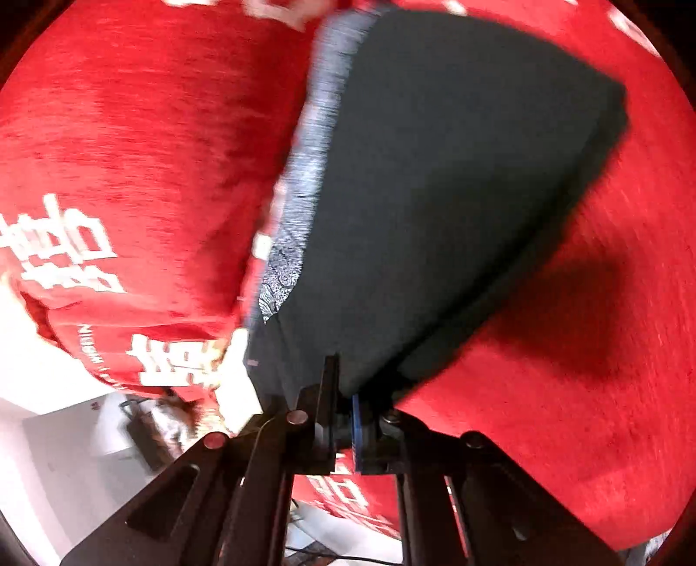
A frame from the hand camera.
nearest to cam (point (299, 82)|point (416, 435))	Point (416, 435).
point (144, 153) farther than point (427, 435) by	10 cm.
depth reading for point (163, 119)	15 cm.
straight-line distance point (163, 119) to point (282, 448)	24 cm.
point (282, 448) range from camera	6 cm.
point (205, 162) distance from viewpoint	20 cm.
